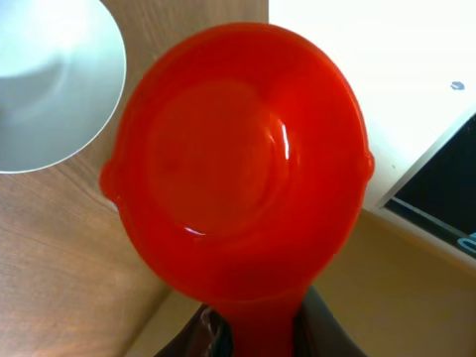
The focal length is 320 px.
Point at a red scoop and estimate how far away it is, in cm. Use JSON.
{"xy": [237, 173], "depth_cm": 9.7}
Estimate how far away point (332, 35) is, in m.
0.542
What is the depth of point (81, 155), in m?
0.358
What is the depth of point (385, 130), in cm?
66.8
